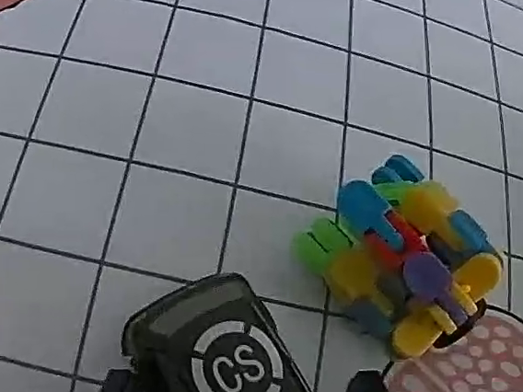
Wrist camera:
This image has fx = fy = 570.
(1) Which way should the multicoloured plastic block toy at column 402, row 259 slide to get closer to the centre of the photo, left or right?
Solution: left
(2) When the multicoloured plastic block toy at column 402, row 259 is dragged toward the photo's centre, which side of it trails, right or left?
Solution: right
